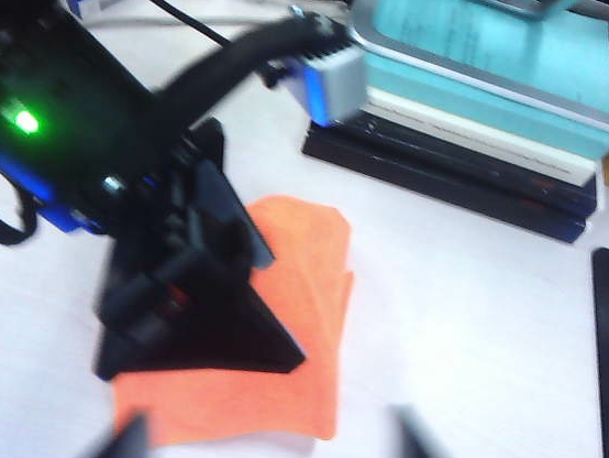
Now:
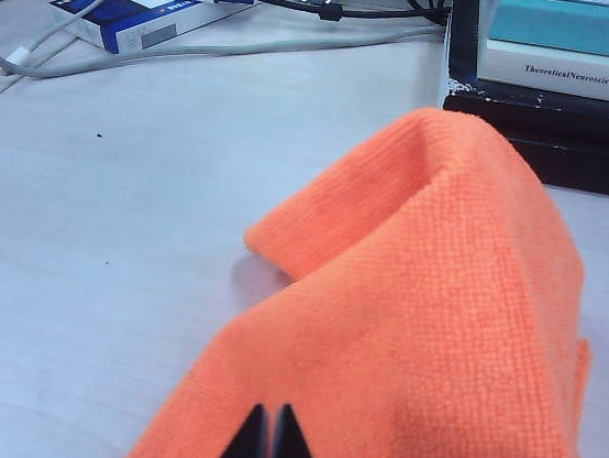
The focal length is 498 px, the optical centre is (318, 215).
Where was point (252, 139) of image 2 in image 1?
hidden
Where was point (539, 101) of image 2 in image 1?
[370, 127]
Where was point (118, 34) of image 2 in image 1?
[80, 3]
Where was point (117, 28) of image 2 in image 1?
out of view
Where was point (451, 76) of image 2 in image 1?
hidden
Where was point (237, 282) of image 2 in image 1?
hidden
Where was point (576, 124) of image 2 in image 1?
[390, 145]
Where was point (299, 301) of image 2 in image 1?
hidden
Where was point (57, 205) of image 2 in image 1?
hidden
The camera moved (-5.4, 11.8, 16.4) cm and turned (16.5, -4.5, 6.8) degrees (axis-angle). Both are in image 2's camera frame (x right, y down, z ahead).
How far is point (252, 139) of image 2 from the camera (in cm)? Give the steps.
Match in image 1: hidden, so can't triangulate
Depth by eye ≈ 35.1 cm
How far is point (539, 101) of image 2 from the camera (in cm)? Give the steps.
Match in image 1: (370, 127)
Lens distortion: small
Corrected for the turn = (370, 127) rotated by (-16.5, 4.5, -6.8) degrees = (407, 263)
Disparity in y = 263 - 101 = 162 px
Pixels from centre = 263 - 215 = 48 px
Depth = (focal length · move down - pixels from centre · move ahead) / disparity = (498 · 11.8 - 48 · 16.4) / 162 = (5876.4 - 787.2) / 162 = 5089.2 / 162 = 31.4 cm
